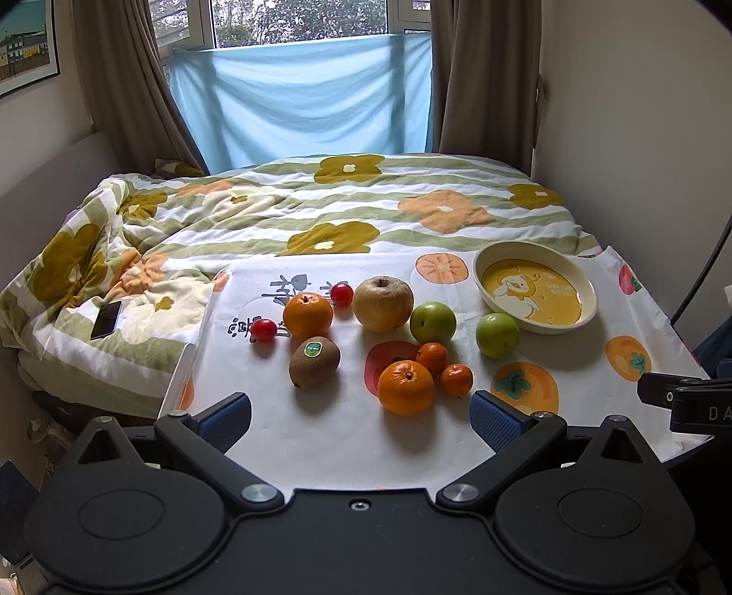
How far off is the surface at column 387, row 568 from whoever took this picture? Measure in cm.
approximately 4.3 centimeters

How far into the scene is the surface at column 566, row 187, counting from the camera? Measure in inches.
approximately 46.7 inches

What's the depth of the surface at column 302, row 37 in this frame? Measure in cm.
approximately 118.9 centimeters

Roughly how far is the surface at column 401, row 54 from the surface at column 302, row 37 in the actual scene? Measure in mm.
approximately 481 millimeters

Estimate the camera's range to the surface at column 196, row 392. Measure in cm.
approximately 36.3 centimeters

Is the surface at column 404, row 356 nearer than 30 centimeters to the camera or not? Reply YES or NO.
NO

